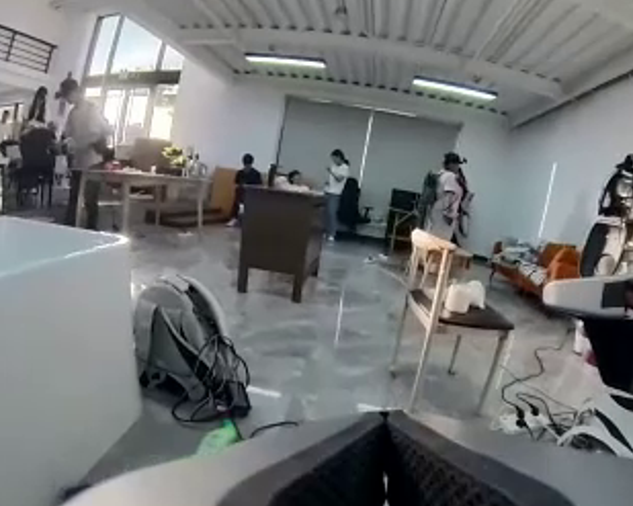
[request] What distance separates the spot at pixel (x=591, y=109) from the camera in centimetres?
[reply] 268 cm
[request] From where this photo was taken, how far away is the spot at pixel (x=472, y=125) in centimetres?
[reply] 433 cm
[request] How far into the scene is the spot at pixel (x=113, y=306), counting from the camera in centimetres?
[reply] 80 cm
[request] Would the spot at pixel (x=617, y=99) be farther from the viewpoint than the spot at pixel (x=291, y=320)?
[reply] yep
